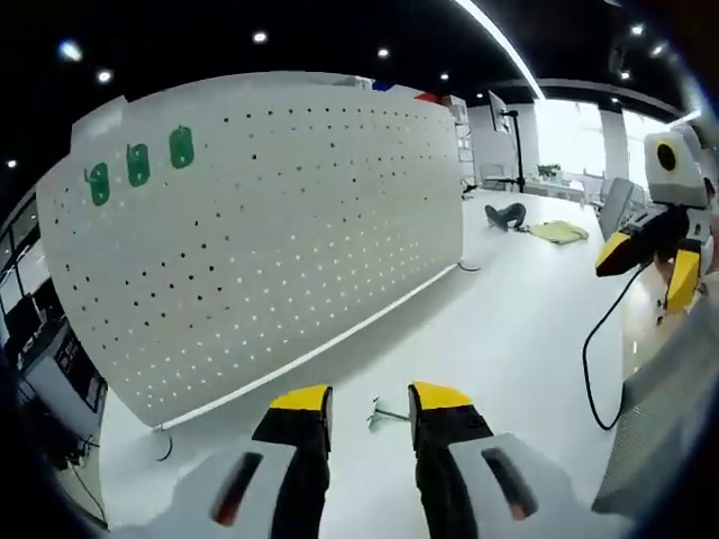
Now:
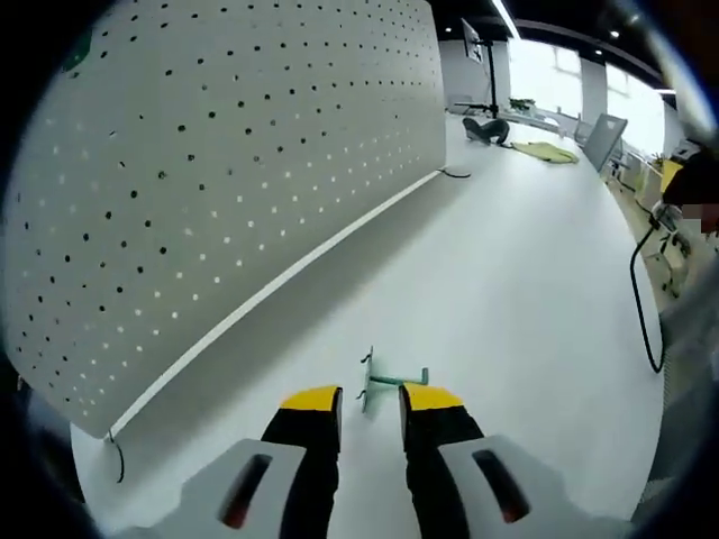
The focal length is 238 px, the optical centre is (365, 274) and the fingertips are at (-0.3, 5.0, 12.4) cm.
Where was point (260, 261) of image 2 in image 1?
[296, 328]
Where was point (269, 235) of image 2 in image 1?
[306, 312]
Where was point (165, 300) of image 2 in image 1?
[226, 342]
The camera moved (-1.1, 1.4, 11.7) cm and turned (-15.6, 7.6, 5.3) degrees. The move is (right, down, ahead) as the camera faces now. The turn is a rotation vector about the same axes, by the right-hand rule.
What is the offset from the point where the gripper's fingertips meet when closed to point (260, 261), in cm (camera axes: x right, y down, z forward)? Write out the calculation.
Match in image 1: (296, 328)
Lens distortion: too large to triangulate
Estimated depth ≈ 20.9 cm
Right of the camera ≈ -10.0 cm
Down from the camera ≈ -1.3 cm
From the fingertips = (right, down, depth) − fingertips = (-10.0, -1.3, 20.9) − (-0.3, 5.0, 12.4) = (-9.7, -6.3, 8.5) cm
Between the fingers? no
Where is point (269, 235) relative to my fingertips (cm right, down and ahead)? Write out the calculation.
Match in image 1: (306, 312)
Lens distortion: too large to triangulate
Estimated depth ≈ 20.8 cm
Right of the camera ≈ -9.1 cm
Down from the camera ≈ -3.7 cm
From the fingertips = (right, down, depth) − fingertips = (-9.1, -3.7, 20.8) − (-0.3, 5.0, 12.4) = (-8.8, -8.7, 8.4) cm
Between the fingers? no
